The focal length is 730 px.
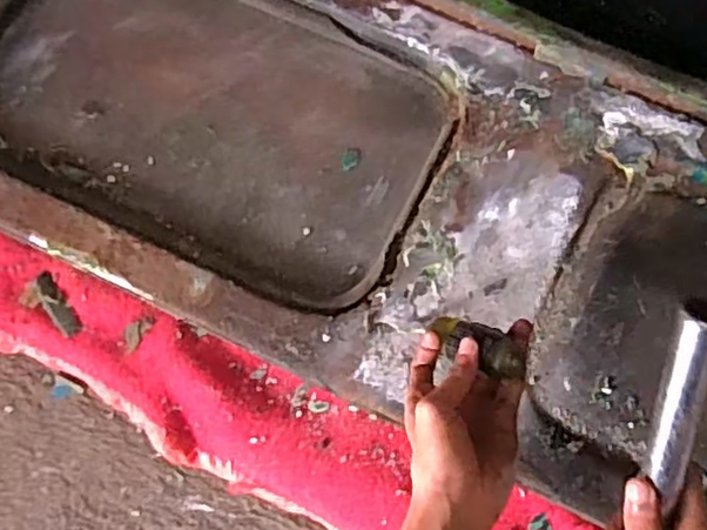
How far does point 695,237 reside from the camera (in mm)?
604

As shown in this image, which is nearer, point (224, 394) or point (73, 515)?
point (224, 394)

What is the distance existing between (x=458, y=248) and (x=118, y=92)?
1.171ft

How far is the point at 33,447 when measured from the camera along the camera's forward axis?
1382 mm

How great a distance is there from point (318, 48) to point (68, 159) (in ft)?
0.82

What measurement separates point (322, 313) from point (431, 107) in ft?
0.70

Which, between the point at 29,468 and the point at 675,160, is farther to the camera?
the point at 29,468

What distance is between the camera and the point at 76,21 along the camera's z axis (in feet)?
2.47

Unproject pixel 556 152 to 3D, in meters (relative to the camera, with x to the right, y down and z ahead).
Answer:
(0.181, -0.100, 0.638)

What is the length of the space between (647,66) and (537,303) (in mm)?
238

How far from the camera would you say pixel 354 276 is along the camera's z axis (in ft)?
2.14

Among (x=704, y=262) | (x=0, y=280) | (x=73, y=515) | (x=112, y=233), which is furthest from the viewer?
(x=73, y=515)

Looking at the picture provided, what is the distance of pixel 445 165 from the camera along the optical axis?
65.0cm

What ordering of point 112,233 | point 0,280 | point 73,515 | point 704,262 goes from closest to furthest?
point 704,262 < point 112,233 < point 0,280 < point 73,515

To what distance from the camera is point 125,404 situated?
709 millimetres

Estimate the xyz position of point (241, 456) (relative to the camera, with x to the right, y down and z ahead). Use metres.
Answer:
(-0.099, 0.175, 0.677)

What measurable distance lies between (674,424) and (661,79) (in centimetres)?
37.3

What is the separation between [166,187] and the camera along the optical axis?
700 millimetres

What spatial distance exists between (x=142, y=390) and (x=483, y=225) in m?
0.35

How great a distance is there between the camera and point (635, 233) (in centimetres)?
61.3

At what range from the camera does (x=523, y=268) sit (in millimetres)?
621

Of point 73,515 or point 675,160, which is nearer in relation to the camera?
point 675,160

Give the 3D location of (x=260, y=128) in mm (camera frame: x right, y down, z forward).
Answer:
(-83, -126, 705)
